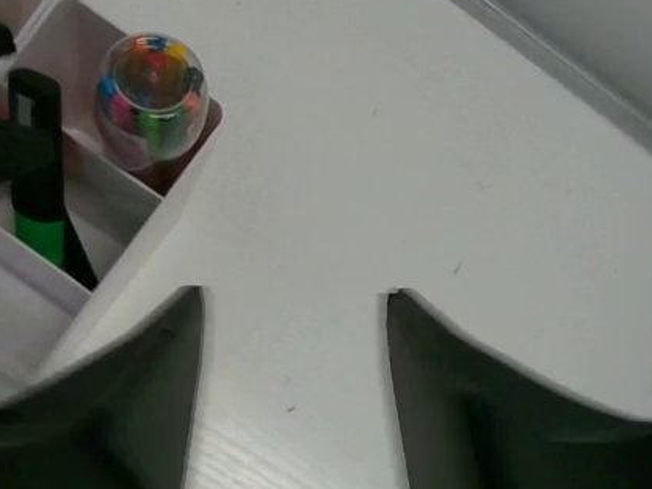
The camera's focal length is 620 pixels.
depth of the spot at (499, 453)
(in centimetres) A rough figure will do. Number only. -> 7
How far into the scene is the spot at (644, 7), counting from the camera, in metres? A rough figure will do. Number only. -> 0.53
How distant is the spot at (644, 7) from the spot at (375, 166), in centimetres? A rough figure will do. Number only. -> 29
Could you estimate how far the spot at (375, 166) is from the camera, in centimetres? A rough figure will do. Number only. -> 46
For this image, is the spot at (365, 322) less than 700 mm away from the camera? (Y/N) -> Y
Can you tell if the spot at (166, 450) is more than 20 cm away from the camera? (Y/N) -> N
